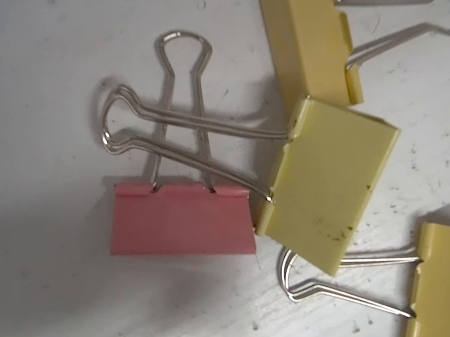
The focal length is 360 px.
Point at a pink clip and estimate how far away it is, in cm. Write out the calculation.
Pixel: (174, 220)
Edge pixels: (114, 218), (250, 218)
Apparent size = 250 - 114 = 136 px
True size: about 5.0 cm
Distance from the camera = focal length * true size / apparent size = 360 * 5.0 / 136 = 13.2 cm
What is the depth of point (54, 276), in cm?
14.2
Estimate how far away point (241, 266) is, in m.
0.146
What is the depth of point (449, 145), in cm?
15.0
